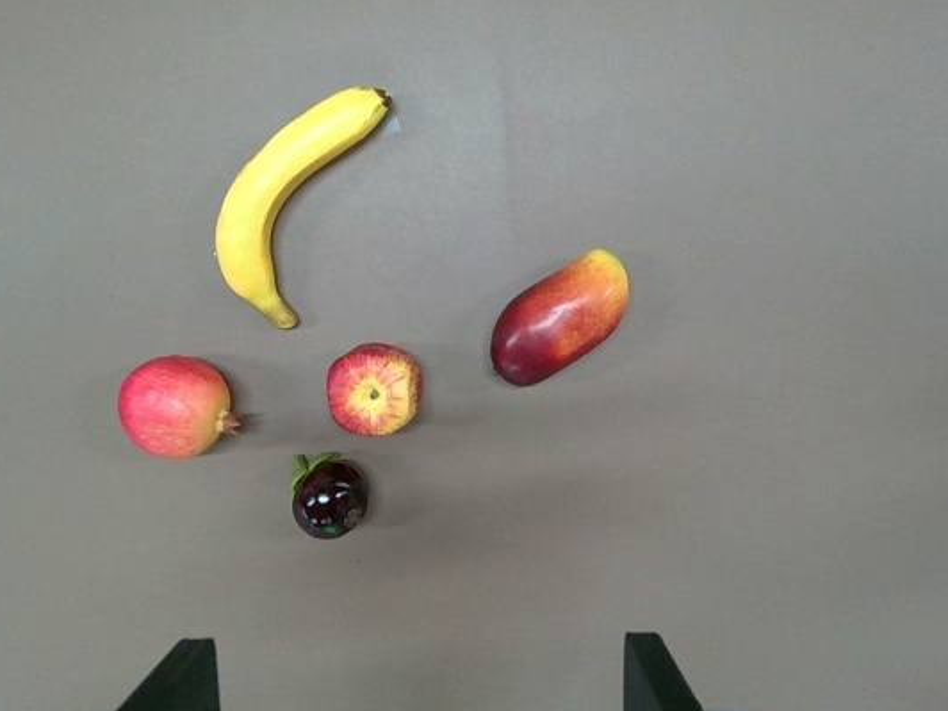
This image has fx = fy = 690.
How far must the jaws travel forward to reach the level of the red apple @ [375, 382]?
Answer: 334 millimeters.
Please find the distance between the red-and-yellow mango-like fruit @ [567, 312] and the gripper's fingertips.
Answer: 360 millimeters.
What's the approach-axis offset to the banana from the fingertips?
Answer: 339 millimeters.
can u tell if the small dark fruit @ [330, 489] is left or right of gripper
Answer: Left.
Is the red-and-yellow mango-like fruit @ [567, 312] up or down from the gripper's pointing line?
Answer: Up.
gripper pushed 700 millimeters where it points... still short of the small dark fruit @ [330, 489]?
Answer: No.
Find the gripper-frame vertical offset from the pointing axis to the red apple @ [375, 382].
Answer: Up: 39 millimeters.
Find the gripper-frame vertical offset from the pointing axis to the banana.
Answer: Up: 226 millimeters.
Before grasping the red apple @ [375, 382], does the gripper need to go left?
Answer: Yes.
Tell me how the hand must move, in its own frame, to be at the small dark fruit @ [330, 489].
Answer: Left: 95 millimeters, down: 44 millimeters, forward: 357 millimeters.
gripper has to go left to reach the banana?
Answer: Yes.
